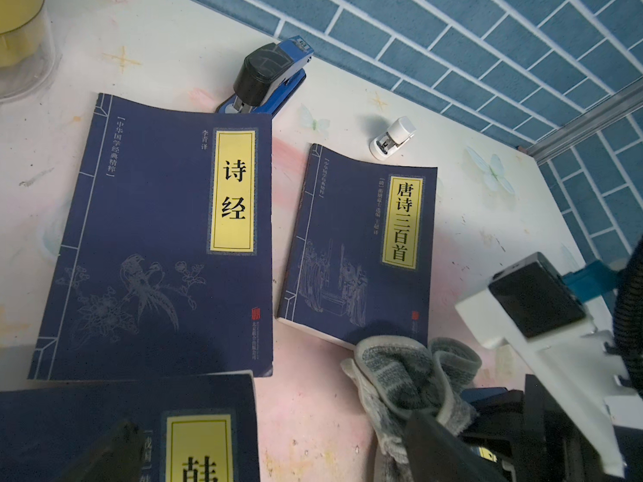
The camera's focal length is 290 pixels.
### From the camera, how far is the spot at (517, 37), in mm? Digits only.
475

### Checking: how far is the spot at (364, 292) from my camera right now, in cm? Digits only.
26.1

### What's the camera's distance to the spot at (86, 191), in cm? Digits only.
16.3

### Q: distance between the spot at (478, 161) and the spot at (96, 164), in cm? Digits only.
53.5

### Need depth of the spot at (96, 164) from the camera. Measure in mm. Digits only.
173

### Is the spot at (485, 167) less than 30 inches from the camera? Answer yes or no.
Yes.

